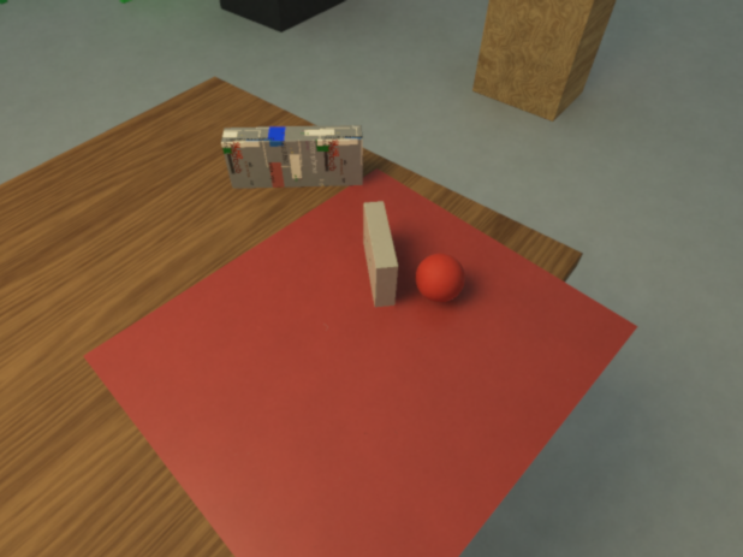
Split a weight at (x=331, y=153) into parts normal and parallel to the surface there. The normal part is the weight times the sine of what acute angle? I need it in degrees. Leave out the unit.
0
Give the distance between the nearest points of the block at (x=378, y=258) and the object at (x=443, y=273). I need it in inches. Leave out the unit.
1
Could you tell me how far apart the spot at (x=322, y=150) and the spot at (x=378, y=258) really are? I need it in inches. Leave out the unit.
9
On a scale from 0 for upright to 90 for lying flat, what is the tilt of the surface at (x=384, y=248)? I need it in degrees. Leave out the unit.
90
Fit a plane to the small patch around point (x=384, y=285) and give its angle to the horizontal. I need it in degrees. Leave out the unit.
90
